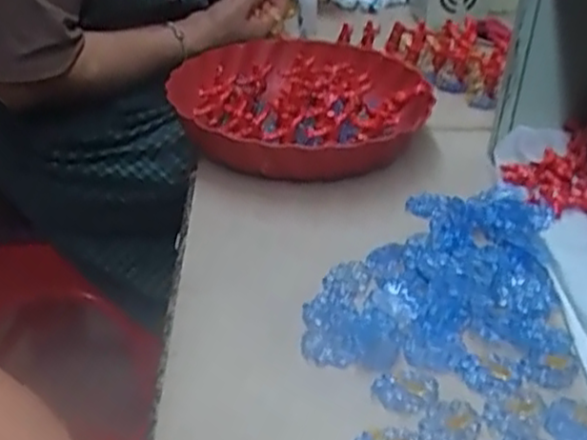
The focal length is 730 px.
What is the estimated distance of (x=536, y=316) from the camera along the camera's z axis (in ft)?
1.589

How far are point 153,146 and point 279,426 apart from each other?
15.47 inches

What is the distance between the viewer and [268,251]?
594 mm

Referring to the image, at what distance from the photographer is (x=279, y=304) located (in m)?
0.581

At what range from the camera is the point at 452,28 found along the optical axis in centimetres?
93.7

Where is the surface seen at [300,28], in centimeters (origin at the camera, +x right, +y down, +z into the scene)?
(0.9, -25.7, 98.3)

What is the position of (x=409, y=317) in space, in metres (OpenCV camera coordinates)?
(0.074, 0.063, 0.472)

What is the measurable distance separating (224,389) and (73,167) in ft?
1.183

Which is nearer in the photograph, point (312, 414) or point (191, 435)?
point (312, 414)

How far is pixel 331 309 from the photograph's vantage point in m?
0.497

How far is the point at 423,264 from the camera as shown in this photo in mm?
513

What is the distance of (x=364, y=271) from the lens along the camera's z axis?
1.723ft

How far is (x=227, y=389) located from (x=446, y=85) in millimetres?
438

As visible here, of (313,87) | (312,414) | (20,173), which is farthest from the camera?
(20,173)

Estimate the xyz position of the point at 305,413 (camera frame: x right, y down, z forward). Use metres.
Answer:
(0.010, 0.158, 0.596)

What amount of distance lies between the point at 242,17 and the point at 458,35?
263 millimetres

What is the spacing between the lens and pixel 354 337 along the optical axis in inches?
18.35

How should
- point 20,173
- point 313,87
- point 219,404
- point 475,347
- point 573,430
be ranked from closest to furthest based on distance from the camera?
point 573,430 < point 475,347 < point 219,404 < point 313,87 < point 20,173

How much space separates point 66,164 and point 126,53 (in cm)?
15.3

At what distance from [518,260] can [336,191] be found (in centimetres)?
17.8

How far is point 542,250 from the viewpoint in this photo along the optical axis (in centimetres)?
52.8

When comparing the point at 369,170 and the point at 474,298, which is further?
the point at 369,170

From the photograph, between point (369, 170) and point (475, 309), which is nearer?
point (475, 309)
